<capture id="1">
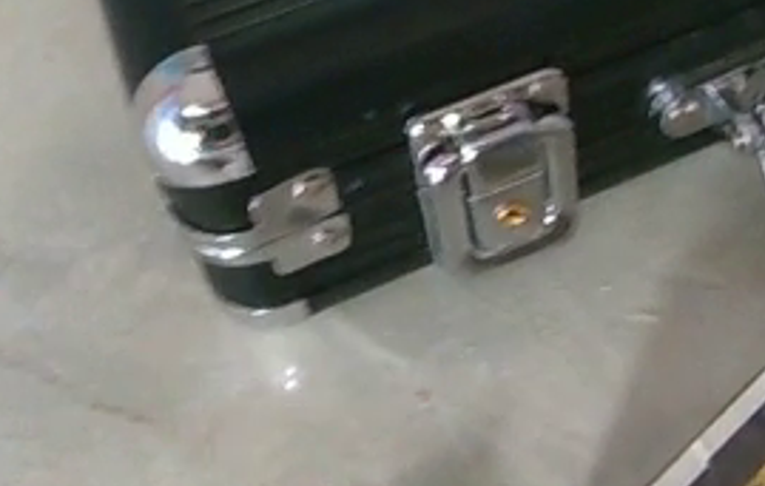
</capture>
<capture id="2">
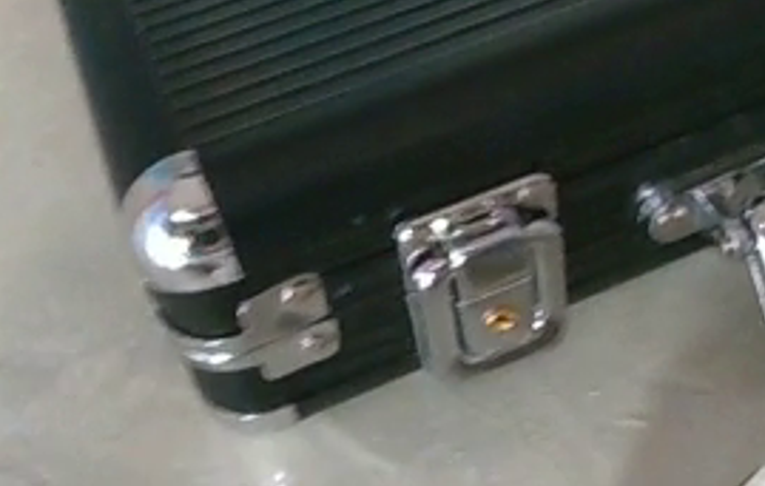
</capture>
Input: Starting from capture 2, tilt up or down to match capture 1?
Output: Down
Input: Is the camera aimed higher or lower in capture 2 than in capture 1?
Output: Higher
